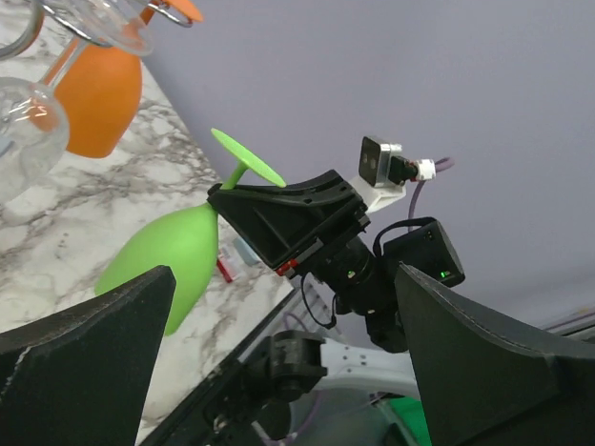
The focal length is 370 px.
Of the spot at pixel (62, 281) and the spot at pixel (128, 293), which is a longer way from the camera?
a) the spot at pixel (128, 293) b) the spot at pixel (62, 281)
b)
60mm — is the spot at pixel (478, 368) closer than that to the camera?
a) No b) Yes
a)
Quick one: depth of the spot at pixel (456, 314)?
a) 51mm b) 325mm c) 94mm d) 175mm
c)
